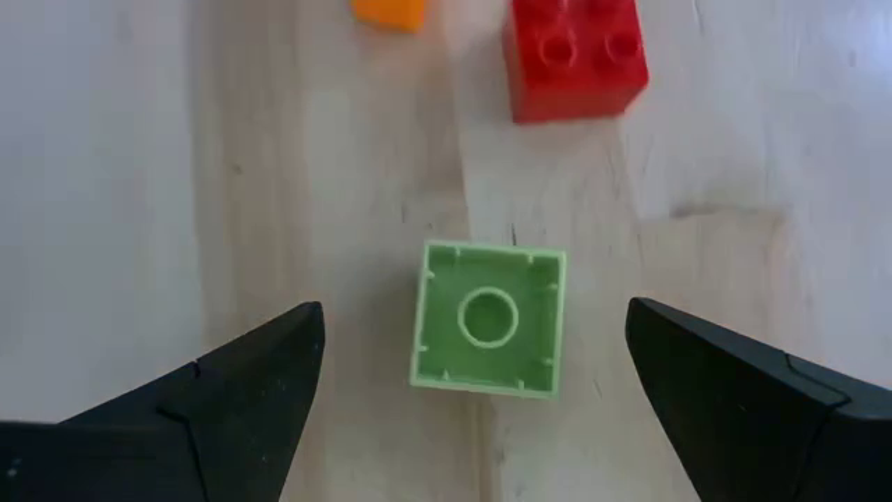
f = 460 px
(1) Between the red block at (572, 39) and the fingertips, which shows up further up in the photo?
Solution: The red block at (572, 39).
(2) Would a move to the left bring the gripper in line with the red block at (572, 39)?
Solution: no
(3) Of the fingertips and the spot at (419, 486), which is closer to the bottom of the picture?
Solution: The spot at (419, 486).
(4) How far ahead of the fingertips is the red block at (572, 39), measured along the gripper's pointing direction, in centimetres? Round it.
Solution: Approx. 3 centimetres.
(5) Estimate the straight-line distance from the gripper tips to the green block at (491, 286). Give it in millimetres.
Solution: About 11 millimetres.
